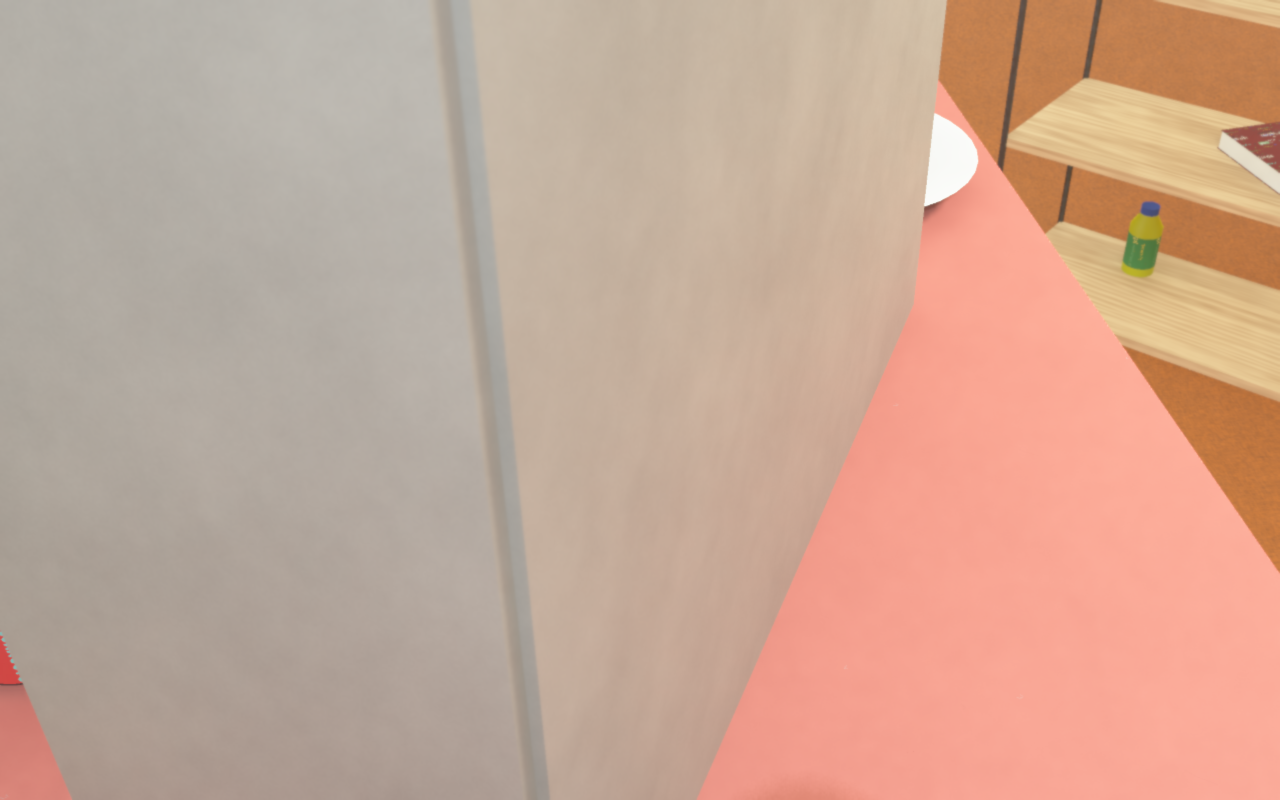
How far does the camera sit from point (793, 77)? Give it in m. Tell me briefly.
Roughly 0.412 m.
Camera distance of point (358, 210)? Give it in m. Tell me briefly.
I'd say 0.242 m.
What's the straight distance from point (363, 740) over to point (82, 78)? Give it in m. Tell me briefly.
Roughly 0.170 m.
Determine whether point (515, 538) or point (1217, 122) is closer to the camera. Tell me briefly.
Point (515, 538) is closest.
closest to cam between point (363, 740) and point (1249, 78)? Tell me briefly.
point (363, 740)
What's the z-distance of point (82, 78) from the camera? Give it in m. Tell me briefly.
The depth is 0.249 m.
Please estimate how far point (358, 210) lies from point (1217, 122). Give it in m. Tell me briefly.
Around 2.228 m, point to point.
